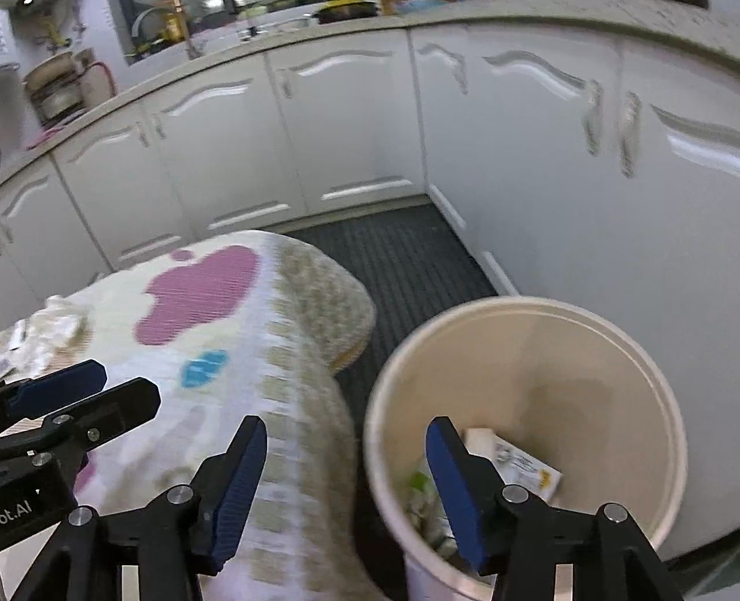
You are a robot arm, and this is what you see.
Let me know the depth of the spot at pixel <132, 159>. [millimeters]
1034 millimeters
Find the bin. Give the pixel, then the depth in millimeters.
<523, 308>, 322 millimeters
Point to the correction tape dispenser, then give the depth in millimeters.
I can't tell, because I don't see any correction tape dispenser.
